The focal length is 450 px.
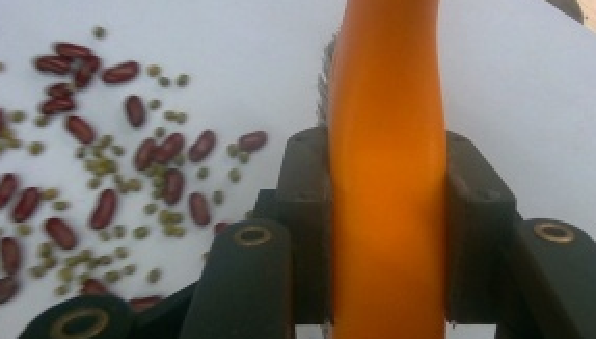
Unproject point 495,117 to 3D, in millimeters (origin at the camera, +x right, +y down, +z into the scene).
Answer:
(101, -27, 223)

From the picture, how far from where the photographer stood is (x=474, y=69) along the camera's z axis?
9.13 inches

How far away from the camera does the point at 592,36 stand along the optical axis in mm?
245

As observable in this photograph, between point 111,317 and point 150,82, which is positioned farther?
point 150,82

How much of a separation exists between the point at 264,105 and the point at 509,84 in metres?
0.130

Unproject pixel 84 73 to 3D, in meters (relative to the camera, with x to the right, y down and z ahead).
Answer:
(-0.097, -0.044, 0.216)

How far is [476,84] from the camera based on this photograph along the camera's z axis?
0.752 ft

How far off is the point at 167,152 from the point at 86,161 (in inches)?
1.32

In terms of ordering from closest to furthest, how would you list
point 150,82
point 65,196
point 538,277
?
point 538,277 < point 65,196 < point 150,82

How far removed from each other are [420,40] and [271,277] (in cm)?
4.3

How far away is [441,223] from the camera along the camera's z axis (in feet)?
0.249

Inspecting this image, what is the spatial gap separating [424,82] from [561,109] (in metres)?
0.196

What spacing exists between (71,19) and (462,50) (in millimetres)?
197

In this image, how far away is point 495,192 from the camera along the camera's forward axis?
7.2 centimetres

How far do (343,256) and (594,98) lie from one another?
0.225 metres

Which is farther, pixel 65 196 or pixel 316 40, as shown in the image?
pixel 316 40

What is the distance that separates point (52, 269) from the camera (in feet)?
0.616

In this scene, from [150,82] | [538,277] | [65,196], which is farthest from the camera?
[150,82]

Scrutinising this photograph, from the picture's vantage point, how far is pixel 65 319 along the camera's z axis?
0.204 ft

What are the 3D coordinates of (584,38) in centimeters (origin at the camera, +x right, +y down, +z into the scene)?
(16.5, -7.6, 24.4)

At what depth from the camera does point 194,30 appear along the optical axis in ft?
0.753

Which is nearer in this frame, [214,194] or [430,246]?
[430,246]

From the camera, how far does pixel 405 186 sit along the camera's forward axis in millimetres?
74
